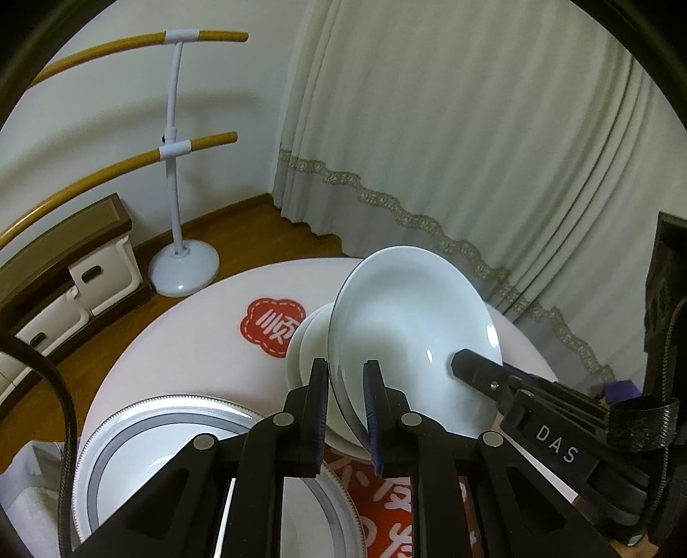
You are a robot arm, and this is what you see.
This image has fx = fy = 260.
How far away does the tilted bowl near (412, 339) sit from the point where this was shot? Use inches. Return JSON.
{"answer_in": 7.2}
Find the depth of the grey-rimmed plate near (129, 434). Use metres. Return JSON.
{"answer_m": 0.139}
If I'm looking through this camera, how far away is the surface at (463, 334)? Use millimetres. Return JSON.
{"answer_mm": 180}
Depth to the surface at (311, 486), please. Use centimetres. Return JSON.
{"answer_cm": 15.7}
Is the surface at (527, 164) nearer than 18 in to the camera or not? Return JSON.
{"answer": false}
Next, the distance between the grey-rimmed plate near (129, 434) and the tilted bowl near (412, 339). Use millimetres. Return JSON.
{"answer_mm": 225}
